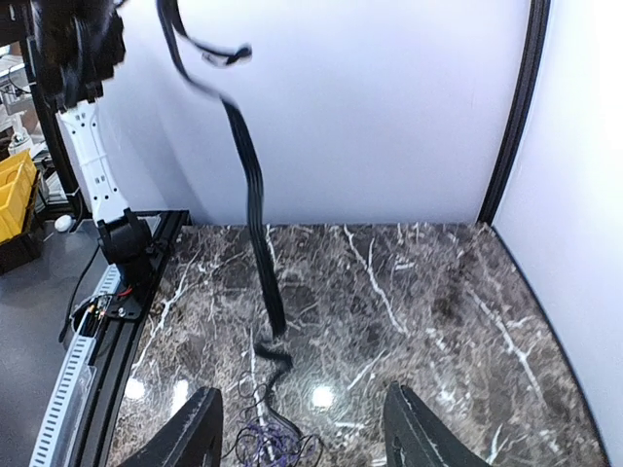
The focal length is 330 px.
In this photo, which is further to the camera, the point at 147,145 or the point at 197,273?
the point at 147,145

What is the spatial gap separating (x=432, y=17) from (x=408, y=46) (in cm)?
7.4

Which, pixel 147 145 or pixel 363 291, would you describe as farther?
pixel 147 145

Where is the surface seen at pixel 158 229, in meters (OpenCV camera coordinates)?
(-0.316, -0.012, 0.686)

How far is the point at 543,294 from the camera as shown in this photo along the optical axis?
1.742ft

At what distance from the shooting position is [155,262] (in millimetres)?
603

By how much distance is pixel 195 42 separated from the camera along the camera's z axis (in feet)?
1.666

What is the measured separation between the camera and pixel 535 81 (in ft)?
1.697

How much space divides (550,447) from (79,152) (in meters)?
0.809

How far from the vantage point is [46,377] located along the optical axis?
39.0 centimetres

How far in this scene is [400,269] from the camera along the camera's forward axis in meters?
0.599

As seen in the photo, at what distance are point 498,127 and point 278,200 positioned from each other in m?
0.519

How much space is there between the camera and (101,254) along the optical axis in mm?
616

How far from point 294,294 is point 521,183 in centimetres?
53.5

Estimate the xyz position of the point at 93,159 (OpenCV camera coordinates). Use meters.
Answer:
(-0.312, -0.113, 0.425)

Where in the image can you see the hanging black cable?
(255,208)

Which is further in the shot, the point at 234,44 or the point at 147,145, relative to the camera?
the point at 147,145

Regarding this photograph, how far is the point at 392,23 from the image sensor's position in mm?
496
